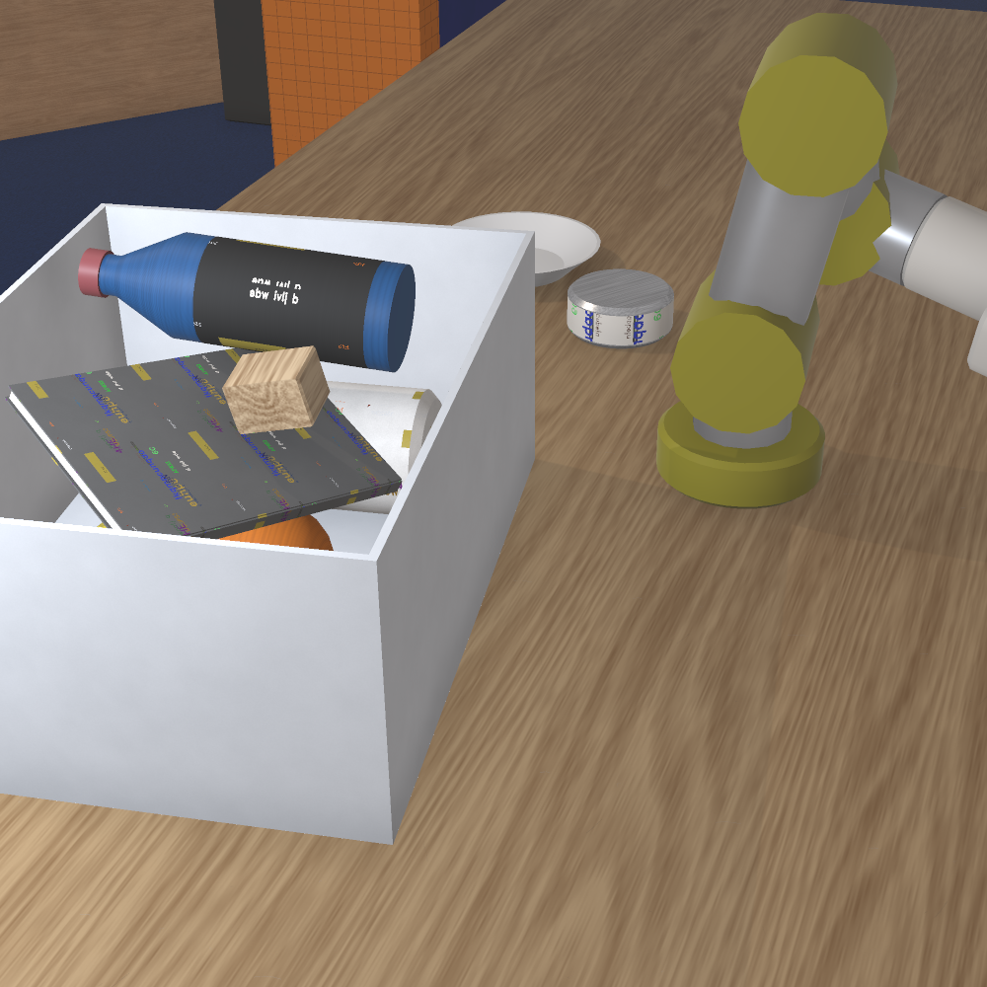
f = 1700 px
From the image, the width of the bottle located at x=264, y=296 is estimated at 66 mm.
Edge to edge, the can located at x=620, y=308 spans 82 mm.
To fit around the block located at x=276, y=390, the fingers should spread 60 mm.
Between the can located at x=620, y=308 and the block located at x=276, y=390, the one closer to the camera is the block.
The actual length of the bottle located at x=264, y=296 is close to 211 mm.
